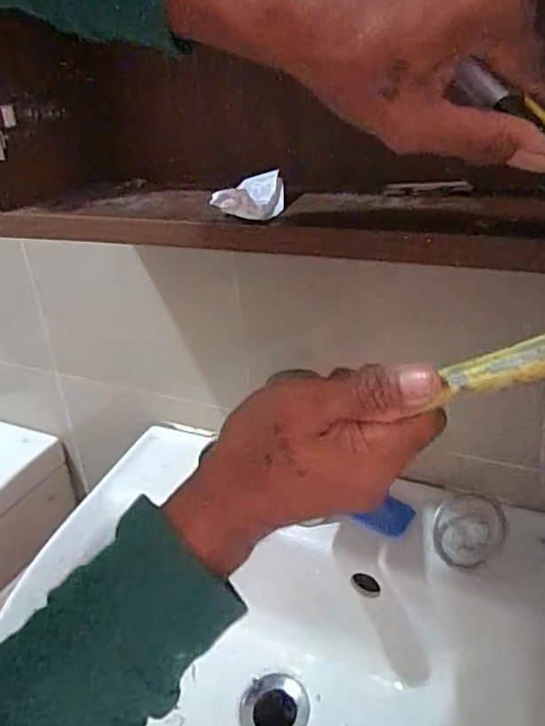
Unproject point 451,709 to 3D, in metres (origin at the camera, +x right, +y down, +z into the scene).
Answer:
(0.149, 0.272, 0.504)

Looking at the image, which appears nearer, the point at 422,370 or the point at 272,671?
the point at 422,370

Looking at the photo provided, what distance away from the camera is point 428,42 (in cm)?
20.7

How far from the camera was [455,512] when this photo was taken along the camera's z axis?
0.545 meters

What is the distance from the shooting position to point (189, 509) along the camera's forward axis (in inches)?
11.60

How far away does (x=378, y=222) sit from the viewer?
34.0 cm

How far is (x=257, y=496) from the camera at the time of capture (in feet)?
0.929

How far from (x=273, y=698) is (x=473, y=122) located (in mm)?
528

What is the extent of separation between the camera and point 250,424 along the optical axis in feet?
0.946

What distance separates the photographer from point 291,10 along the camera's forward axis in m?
0.213

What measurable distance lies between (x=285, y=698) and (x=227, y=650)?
2.80 inches

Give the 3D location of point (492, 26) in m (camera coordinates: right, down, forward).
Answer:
(0.088, -0.136, 0.202)

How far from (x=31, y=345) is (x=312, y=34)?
1.131 m

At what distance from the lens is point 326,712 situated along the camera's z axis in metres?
0.544

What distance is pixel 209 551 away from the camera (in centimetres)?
29.1

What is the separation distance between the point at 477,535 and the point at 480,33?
0.436m

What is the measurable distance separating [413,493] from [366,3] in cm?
46.4

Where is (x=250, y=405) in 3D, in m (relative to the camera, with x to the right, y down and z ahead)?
(-0.010, 0.017, 0.293)

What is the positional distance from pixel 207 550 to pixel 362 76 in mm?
229
